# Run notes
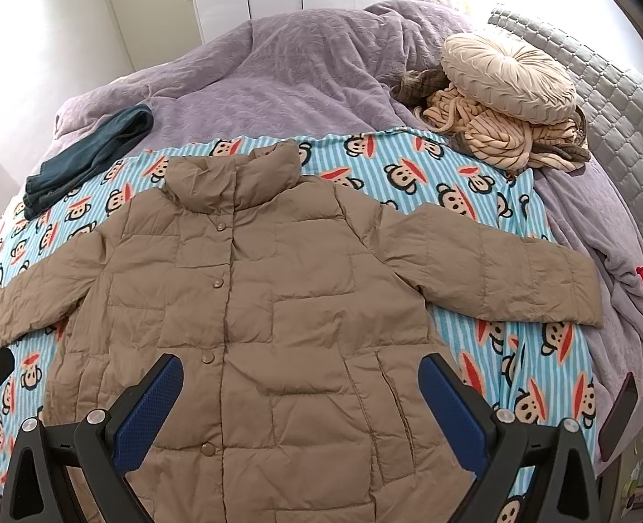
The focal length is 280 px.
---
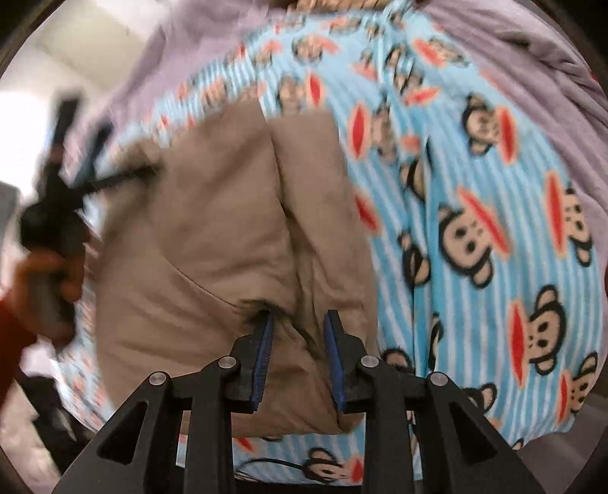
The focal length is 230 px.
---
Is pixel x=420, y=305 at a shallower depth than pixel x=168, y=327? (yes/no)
No
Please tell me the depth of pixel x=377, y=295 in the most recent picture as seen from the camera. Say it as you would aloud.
Eighteen centimetres
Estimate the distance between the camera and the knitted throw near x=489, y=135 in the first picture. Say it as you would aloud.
Forty-eight centimetres
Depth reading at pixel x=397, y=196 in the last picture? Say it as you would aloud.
Twenty centimetres
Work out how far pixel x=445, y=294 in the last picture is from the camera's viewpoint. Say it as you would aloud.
Sixteen centimetres
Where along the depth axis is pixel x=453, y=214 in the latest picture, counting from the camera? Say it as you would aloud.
Seventeen centimetres
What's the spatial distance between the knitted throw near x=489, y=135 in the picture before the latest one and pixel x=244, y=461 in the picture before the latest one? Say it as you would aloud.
Sixty-nine centimetres
